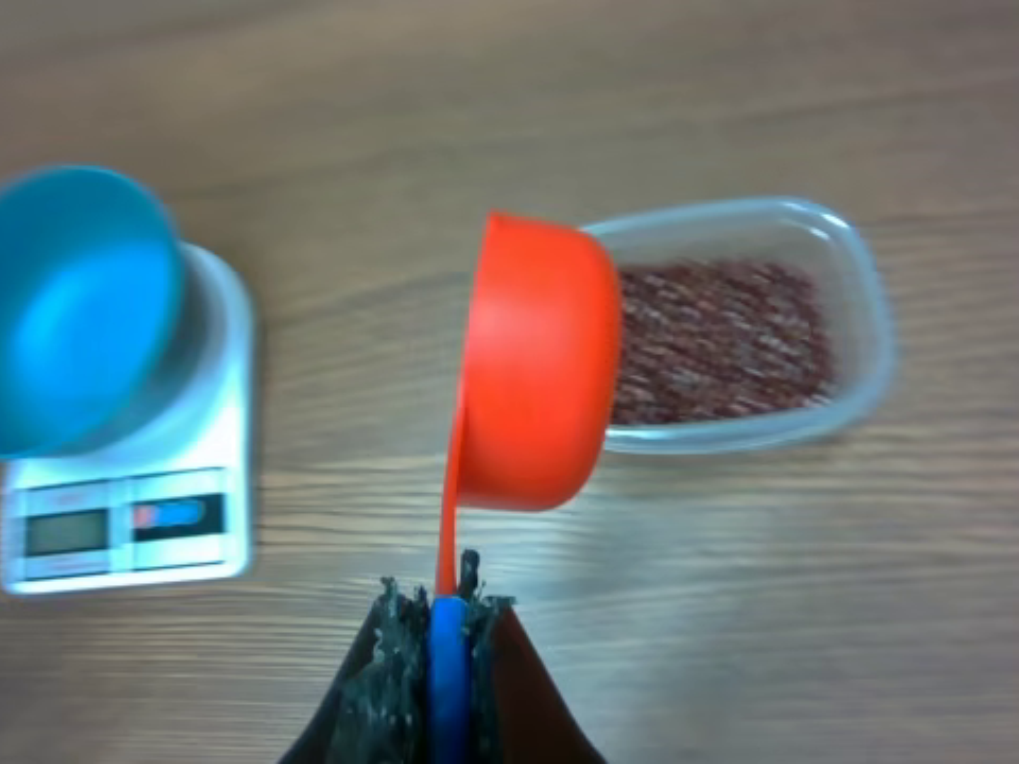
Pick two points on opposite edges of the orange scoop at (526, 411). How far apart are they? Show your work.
Physical size ≈ 2.6 cm
Edges: (458, 401), (605, 423)
Apparent size = √((605 − 458)² + (423 − 401)²) = 149 px
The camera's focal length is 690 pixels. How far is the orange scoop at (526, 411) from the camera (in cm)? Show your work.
Depth = focal length × physical size ÷ apparent size = 690 × 2.6 ÷ 149 = 12.0 cm
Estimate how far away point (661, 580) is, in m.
0.359
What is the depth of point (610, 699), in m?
0.346
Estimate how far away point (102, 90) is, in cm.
54.9
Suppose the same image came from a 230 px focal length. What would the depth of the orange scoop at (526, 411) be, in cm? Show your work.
Depth = focal length × physical size ÷ apparent size = 230 × 2.6 ÷ 149 = 4.0 cm
